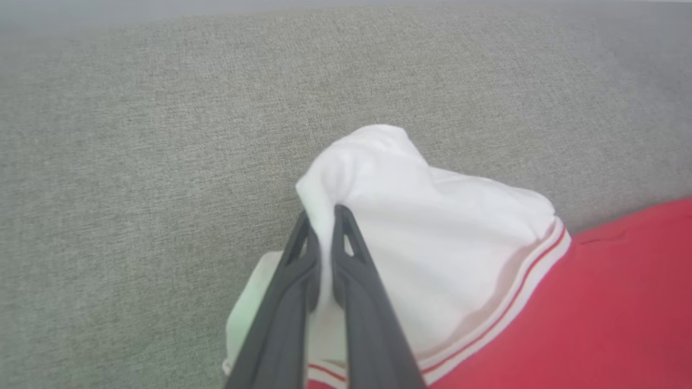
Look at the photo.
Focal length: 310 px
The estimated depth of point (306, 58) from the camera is 21 centimeters.
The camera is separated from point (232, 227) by 16 centimeters.
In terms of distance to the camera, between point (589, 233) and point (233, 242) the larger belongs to point (589, 233).
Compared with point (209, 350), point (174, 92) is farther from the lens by 4 centimeters.
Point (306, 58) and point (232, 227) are 13 centimeters apart.
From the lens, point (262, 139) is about 18 centimeters away.
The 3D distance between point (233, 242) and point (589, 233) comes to 22 centimeters.
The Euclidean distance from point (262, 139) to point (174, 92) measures 6 centimeters.
